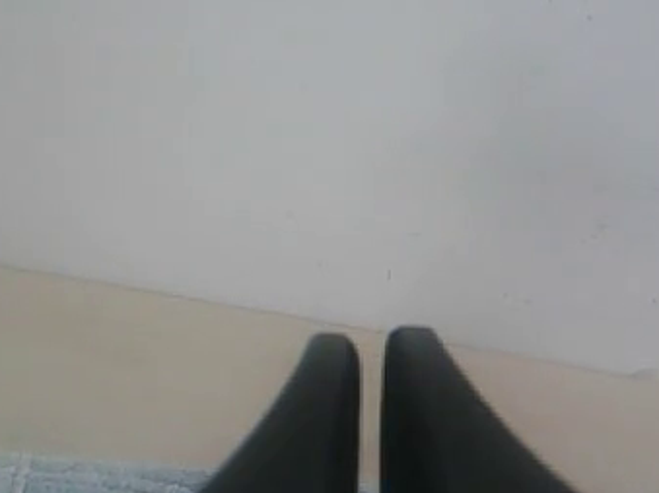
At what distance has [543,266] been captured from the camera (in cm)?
71.8

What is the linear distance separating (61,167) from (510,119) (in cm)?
31.6

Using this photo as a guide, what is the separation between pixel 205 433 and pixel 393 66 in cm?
27.5

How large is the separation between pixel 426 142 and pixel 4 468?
346 millimetres

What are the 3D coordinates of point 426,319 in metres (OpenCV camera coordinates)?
(0.074, 0.055, 0.730)

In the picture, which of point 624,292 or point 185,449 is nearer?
point 185,449

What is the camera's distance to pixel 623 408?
704 mm

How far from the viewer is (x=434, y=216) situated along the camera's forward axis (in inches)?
27.48

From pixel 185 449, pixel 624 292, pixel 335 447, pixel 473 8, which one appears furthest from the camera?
pixel 624 292

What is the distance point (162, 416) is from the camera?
0.566 meters

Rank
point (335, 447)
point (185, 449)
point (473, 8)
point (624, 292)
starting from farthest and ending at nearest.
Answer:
1. point (624, 292)
2. point (473, 8)
3. point (185, 449)
4. point (335, 447)

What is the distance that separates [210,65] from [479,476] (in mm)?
593

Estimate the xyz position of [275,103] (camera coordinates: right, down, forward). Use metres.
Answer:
(-0.038, -0.099, 0.661)

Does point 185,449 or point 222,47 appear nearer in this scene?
point 185,449

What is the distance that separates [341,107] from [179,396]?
0.224 meters

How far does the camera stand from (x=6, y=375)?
572mm

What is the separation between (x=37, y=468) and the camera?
500 millimetres

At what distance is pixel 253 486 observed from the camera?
3.14 inches

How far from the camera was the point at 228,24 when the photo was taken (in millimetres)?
639

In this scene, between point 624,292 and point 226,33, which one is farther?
point 624,292

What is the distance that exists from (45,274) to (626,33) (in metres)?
0.445

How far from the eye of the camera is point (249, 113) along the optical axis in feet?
2.176

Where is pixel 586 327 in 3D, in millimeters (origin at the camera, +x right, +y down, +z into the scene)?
(199, 62, 740)
